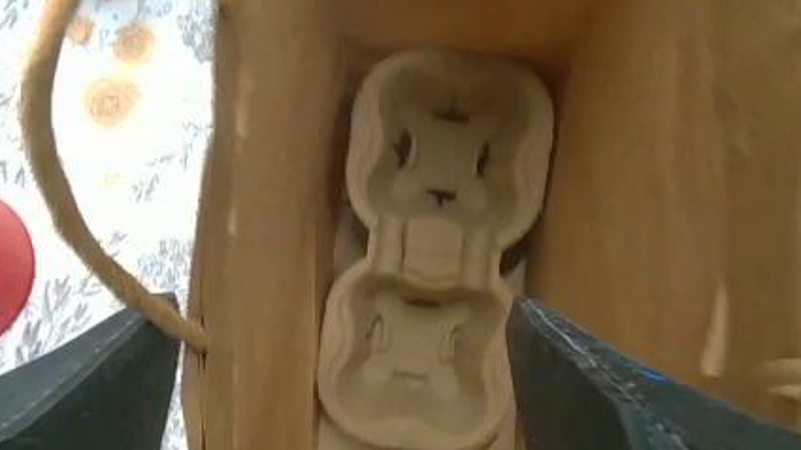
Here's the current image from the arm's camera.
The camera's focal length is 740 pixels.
<question>how far till the fingertips are even with the pulp carrier at x=421, y=257</question>
<answer>Counting only the direction the gripper points, the pulp carrier at x=421, y=257 is ahead of the jaw tips by 16.7 cm.</answer>
<question>Measure the sideways offset of the pulp carrier at x=421, y=257 from the jaws.</question>
<answer>The side-to-side move that centers the gripper on the pulp carrier at x=421, y=257 is 4.0 cm to the right.</answer>
